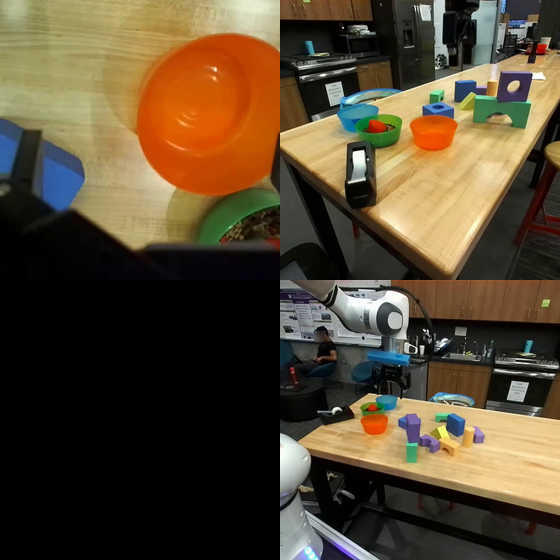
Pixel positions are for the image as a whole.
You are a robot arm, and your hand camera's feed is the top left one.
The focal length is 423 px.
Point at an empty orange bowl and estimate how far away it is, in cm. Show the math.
Pixel: (219, 111)
Opposite edges: (191, 41), (248, 186)
Size in the image = √((248 - 191)² + (186 - 41)²) = 156 px
True size ≈ 11.8 cm
Depth = focal length × true size / size in the image = 423 × 11.8 / 156 = 32.0 cm
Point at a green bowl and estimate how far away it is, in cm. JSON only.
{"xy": [233, 212], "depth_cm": 33.5}
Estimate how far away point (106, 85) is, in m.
0.335
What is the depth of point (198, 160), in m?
0.345
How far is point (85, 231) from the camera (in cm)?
9.0
